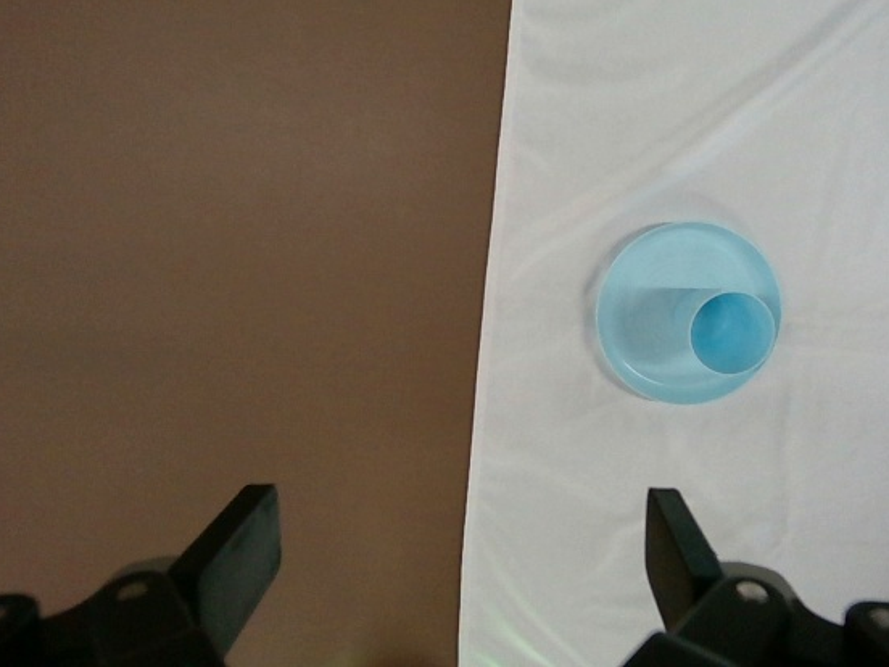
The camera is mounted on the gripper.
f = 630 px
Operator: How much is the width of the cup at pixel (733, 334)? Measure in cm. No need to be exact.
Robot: 7 cm
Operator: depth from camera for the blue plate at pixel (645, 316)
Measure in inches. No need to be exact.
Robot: 25 in
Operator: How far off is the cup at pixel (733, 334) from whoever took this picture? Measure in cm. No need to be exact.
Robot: 58 cm
